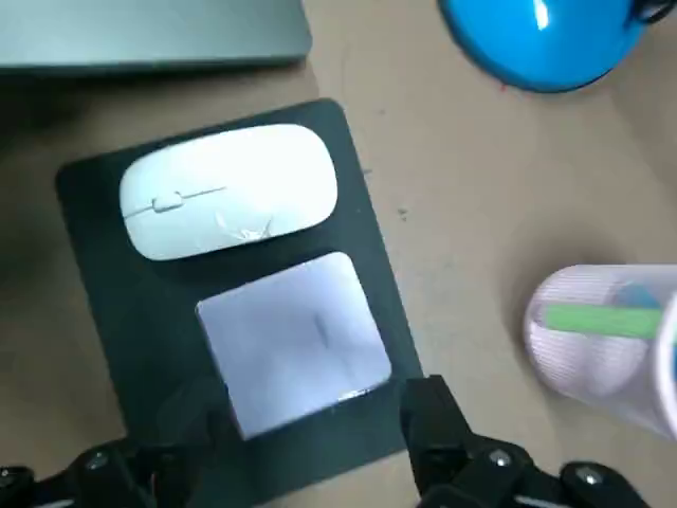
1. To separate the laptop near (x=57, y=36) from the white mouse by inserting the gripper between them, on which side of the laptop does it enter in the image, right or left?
right
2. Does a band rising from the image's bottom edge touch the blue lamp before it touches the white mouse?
no
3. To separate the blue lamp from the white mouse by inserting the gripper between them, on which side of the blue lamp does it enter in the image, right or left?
left
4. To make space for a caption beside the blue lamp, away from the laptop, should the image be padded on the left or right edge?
right
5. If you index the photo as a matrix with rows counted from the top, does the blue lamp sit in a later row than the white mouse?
no
